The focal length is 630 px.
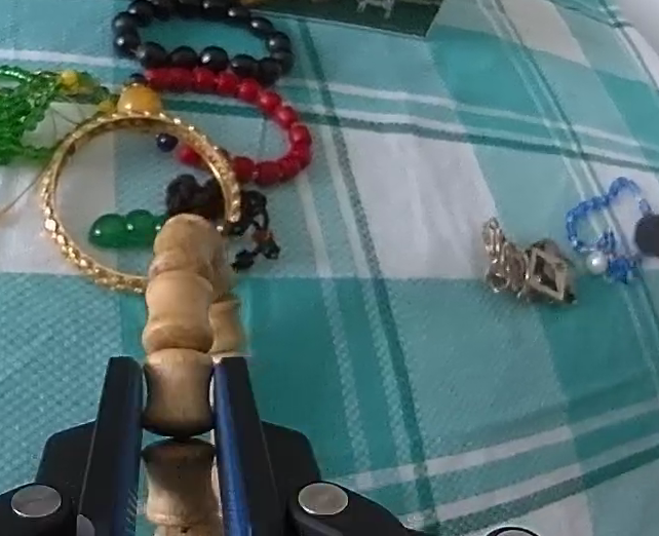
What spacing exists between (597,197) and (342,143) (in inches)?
6.70

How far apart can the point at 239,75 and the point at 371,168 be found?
0.225 ft

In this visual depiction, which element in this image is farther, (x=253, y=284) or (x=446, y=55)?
(x=446, y=55)

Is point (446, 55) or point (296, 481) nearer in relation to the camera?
point (296, 481)

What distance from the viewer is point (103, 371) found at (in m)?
0.176

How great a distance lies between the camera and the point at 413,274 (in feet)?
0.820

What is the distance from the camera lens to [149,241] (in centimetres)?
20.2

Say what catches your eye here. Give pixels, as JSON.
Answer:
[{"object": "wooden bead bracelet", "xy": [179, 328]}, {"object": "red bead bracelet", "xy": [294, 130]}, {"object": "gold bangle", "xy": [138, 193]}, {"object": "black bead bracelet", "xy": [204, 39]}]

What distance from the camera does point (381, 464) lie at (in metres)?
0.201

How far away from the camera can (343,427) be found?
0.663ft

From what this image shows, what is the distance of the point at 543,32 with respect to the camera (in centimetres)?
43.7

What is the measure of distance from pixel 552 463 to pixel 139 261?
0.575 feet

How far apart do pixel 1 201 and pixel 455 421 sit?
6.89 inches

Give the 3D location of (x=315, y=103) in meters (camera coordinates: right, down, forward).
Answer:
(-0.005, -0.073, 0.278)

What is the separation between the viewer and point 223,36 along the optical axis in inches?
10.90

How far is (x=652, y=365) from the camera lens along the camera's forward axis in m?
0.293

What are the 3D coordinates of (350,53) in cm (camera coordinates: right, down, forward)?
(1.4, -10.8, 31.1)

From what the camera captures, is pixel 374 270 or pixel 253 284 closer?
pixel 253 284
